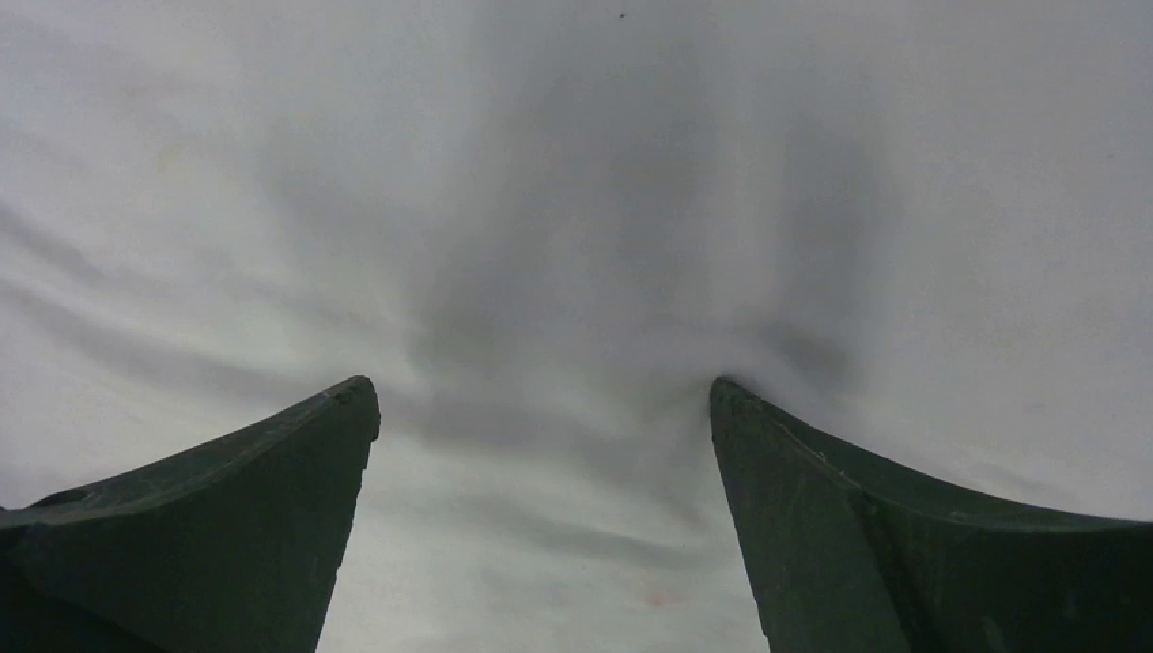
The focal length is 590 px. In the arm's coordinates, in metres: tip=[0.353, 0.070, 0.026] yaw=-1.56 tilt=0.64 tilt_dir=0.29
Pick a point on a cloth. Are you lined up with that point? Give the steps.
Cloth: pixel (541, 210)
Spot straight below the gripper: (556, 379)
Gap right in the image ≈ -0.004 m
Gap up in the image ≈ 0.046 m
Image right, in the arm's axes = (cos(yaw), sin(yaw)) = (cos(-1.56), sin(-1.56)) = (0.011, -1.000)
Image up, in the arm's axes = (-sin(yaw), cos(yaw)) = (1.000, 0.011)
Move = gap right * image right + gap up * image up = -0.004 * (0.011, -1.000) + 0.046 * (1.000, 0.011) = (0.046, 0.005) m
New position = tip + move = (0.353, 0.070) + (0.046, 0.005) = (0.399, 0.075) m
Length of the move = sqrt(0.046^2 + 0.005^2) = 0.046 m
Lined up (within 0.02 m)? 0.046 >= 0.02, so no
